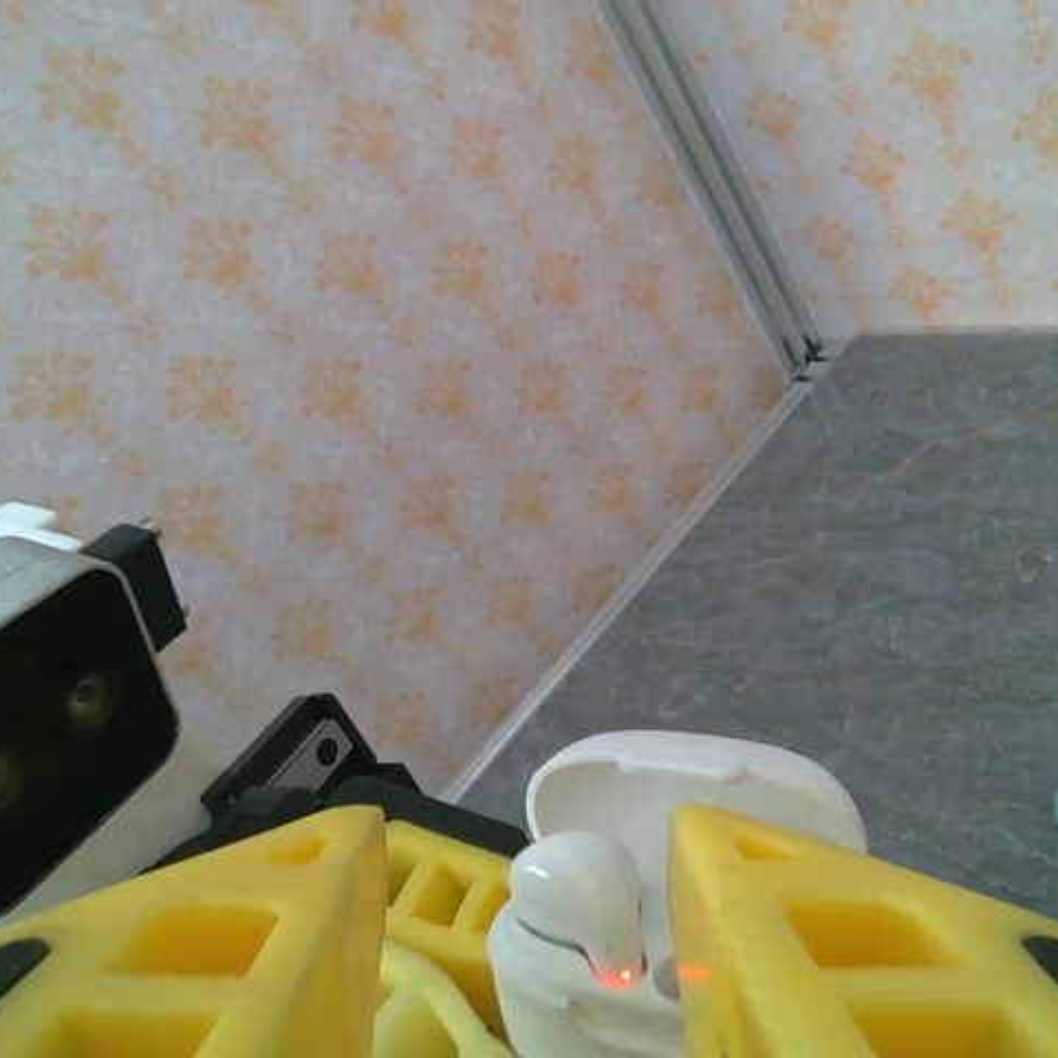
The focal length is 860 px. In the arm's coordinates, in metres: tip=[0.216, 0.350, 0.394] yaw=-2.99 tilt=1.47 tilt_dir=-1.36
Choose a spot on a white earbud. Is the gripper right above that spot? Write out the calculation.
White earbud: at (574, 880)
Going straight down, the gripper lands at: (603, 917)
Gap right in the picture: about -0.001 m
Gap up in the picture: about 0.004 m
Picture right, in the arm's axes = (cos(yaw), sin(yaw)) = (cos(-2.99), sin(-2.99)) = (-0.989, -0.151)
Picture up, in the arm's axes = (-sin(yaw), cos(yaw)) = (0.151, -0.989)
Move = gap right * picture right + gap up * picture up = -0.001 * (-0.989, -0.151) + 0.004 * (0.151, -0.989) = (0.002, -0.004) m
Target = tip + move = (0.216, 0.350) + (0.002, -0.004) = (0.218, 0.346) m
Distance to move = sqrt(0.002^2 + (-0.004)^2) = 0.004 m
Lined up (within 0.02 m)? 0.004 < 0.02, so yes
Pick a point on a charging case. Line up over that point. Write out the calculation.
Charging case: at (618, 783)
Going straight down, the gripper lands at: (603, 917)
Gap right in the picture: about 0.003 m
Gap up in the picture: about 0.020 m
Picture right, in the arm's axes = (cos(yaw), sin(yaw)) = (cos(-2.99), sin(-2.99)) = (-0.989, -0.151)
Picture up, in the arm's axes = (-sin(yaw), cos(yaw)) = (0.151, -0.989)
Move = gap right * picture right + gap up * picture up = 0.003 * (-0.989, -0.151) + 0.020 * (0.151, -0.989) = (0.000, -0.020) m
Target = tip + move = (0.216, 0.350) + (0.000, -0.020) = (0.216, 0.330) m
Distance to move = sqrt(0.000^2 + (-0.020)^2) = 0.02000 m
Lined up already (within 0.02 m)? 0.02000 >= 0.02, so no
